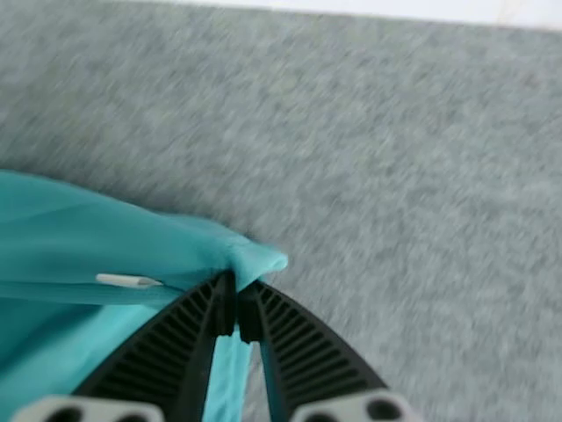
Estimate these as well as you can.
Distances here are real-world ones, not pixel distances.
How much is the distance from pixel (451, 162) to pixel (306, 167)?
10.6cm.

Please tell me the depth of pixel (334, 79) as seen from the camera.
30.2cm.

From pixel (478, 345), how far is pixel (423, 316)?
3.5cm.

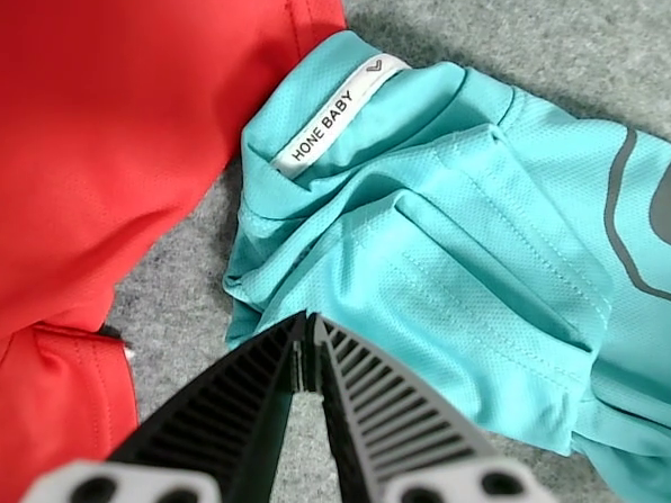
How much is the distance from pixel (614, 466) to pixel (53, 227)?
23.4cm.

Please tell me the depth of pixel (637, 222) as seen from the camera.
19.5cm.

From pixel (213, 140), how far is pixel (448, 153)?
7.8cm.

